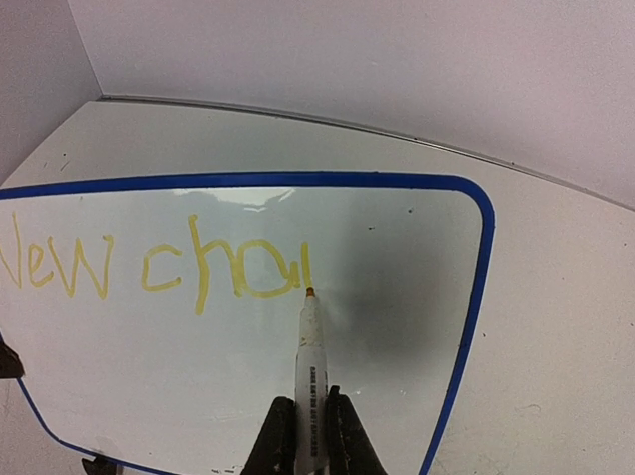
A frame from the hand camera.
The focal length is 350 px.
[INFO] the white marker at (308, 352) observed depth: 10.2 centimetres
[INFO] depth reading for the surface at (40, 348): 16.3 centimetres
[INFO] the surface at (319, 186) camera distance: 12.9 centimetres
[INFO] the white marker at (308, 352)–the surface at (146, 66) distance: 67.1 centimetres
[INFO] estimated 3D distance, the surface at (416, 192) to the whiteboard at (396, 328): 6.0 centimetres
[INFO] distant one of the surface at (416, 192), the surface at (61, 306): the surface at (61, 306)
[INFO] estimated 3D distance, the surface at (40, 348) to the surface at (264, 316): 15.9 centimetres
